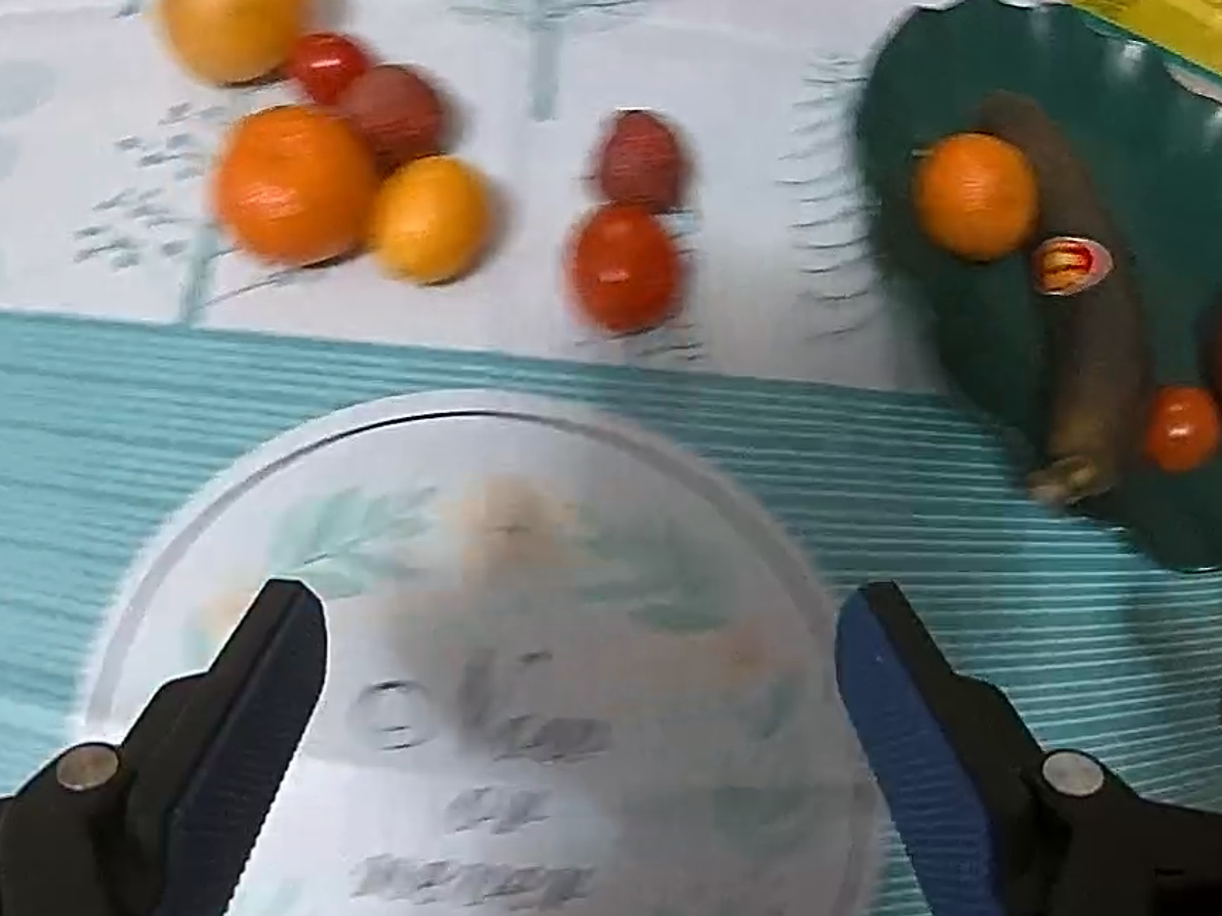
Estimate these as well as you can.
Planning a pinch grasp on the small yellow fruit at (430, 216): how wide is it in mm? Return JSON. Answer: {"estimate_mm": 32}
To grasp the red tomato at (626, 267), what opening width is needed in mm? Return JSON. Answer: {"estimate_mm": 31}
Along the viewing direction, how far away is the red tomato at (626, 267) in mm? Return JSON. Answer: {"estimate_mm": 225}
